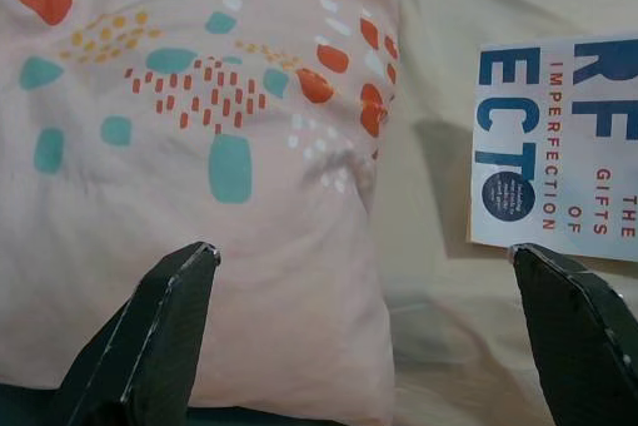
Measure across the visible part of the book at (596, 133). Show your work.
Actual size ≈ 14.5 cm
Edges: (596, 38), (596, 256)
Size in pixels = 256 − 38 = 218 px
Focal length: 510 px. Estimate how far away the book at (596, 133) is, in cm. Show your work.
Depth = focal length × actual size / size in pixels = 510 × 14.5 / 218 = 33.9 cm
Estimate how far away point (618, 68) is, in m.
0.334
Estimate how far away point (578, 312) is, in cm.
8.6
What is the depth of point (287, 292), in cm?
26.5
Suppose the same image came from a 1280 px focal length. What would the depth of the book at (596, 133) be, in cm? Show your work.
Depth = focal length × actual size / size in pixels = 1280 × 14.5 / 218 = 85.1 cm
